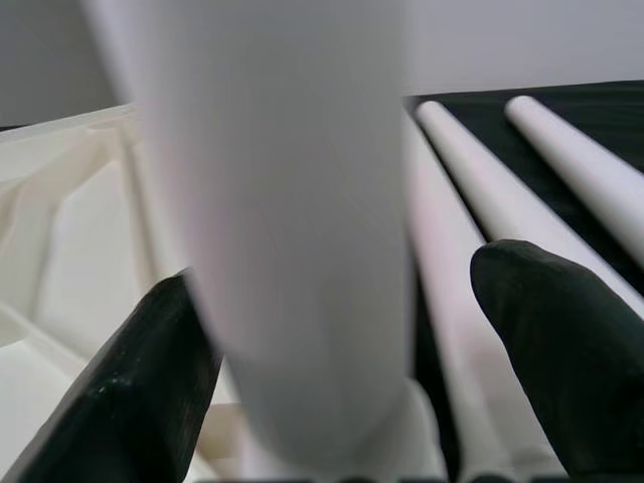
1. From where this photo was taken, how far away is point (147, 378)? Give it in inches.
The distance between the lens and point (147, 378) is 2.4in.
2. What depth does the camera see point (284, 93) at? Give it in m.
From the lens, point (284, 93) is about 0.066m away.
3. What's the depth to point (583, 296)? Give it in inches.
The z-distance from the camera to point (583, 296) is 2.6in.
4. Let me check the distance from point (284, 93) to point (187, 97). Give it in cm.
The segment joining point (284, 93) and point (187, 97) has a length of 1.5cm.
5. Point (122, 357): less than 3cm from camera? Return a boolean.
False
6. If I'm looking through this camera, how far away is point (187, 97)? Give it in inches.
In camera coordinates, point (187, 97) has a depth of 2.5in.
